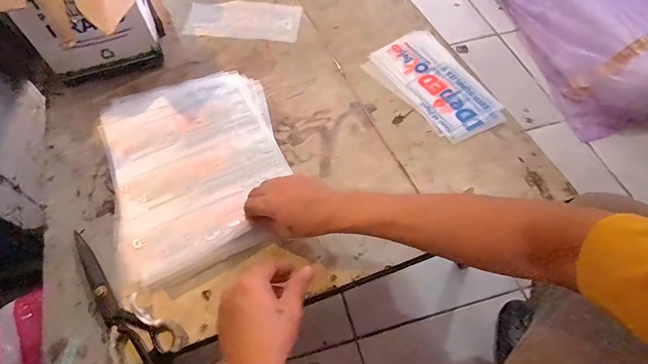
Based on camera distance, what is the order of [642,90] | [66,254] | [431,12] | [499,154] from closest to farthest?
1. [66,254]
2. [499,154]
3. [642,90]
4. [431,12]

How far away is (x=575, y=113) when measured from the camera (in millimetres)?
1221

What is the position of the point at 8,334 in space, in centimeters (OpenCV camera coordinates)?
(-57.1, 27.6, 64.1)

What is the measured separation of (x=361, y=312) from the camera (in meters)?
0.855

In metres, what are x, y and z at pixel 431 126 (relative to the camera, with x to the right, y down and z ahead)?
(0.182, -0.095, 0.639)

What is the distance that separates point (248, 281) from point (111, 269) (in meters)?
0.255

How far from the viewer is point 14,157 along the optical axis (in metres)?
0.614

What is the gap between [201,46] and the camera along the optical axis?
2.432 ft

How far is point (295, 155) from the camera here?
61.7cm

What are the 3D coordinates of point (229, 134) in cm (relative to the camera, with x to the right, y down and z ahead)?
(-16.0, -8.0, 61.3)

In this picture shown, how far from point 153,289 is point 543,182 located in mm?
586

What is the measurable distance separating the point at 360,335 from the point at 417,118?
49.8 centimetres

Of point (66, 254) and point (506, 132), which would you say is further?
point (506, 132)

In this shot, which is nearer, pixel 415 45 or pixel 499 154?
pixel 499 154

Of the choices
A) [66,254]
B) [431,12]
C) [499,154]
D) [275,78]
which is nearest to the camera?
[66,254]

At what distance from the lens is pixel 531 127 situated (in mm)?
1154

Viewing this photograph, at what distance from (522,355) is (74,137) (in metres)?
0.728

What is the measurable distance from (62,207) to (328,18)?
2.007 feet

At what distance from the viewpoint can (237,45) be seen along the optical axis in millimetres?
749

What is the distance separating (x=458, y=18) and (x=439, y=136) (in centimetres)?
109.2

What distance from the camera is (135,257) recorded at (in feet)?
1.664

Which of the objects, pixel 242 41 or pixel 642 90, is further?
pixel 642 90

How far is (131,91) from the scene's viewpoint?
0.675m
